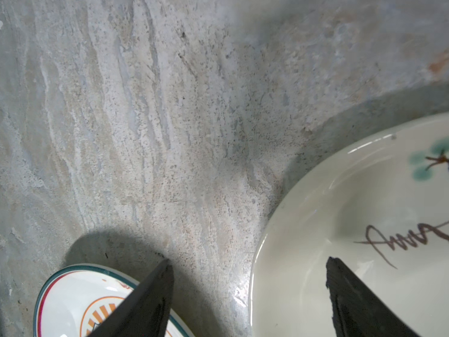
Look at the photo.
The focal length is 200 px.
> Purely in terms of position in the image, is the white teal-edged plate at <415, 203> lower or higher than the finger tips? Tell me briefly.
The white teal-edged plate at <415, 203> is higher in the image.
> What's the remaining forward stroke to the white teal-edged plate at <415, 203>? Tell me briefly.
Something like 0.8 inches.
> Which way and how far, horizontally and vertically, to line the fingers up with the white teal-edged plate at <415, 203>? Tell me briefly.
You'd go 3.3 inches to the right and 0.8 inches up.
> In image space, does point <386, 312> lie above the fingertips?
No.
